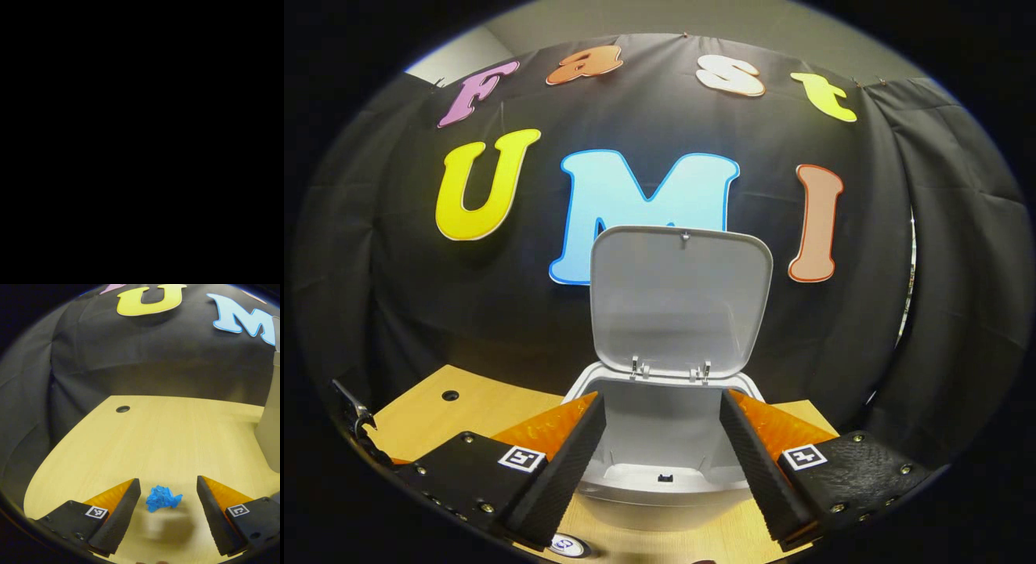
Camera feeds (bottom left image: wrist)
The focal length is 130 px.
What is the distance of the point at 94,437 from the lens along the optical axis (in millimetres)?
335

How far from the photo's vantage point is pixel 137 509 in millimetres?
160

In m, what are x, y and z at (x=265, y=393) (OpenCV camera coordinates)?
(0.550, -0.167, 0.312)

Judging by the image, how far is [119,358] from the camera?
1.503 feet

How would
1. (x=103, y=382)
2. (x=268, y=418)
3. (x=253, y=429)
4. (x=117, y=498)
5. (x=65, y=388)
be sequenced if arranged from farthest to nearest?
(x=65, y=388) → (x=103, y=382) → (x=253, y=429) → (x=268, y=418) → (x=117, y=498)

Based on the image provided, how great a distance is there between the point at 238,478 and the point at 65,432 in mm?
1020

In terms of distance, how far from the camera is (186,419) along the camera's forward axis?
354 mm

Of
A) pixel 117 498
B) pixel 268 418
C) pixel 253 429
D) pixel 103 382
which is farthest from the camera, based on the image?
pixel 103 382

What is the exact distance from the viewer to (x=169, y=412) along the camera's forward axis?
1.315ft

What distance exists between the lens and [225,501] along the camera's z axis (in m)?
0.067

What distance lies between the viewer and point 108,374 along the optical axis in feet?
1.696

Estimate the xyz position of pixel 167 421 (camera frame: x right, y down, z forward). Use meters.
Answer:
(0.080, -0.007, 0.355)

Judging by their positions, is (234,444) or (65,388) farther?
(65,388)

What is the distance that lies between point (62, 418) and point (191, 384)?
2.790ft

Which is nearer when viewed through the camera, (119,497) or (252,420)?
(119,497)

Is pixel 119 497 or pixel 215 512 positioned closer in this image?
pixel 215 512

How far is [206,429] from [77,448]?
0.361 metres

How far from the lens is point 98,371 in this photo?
0.524 m

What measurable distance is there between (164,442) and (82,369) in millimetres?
577

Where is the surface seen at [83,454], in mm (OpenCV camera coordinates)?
(-149, 85, 284)

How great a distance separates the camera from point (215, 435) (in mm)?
277

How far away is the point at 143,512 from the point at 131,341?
0.599 meters

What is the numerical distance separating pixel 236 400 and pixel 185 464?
0.426 meters
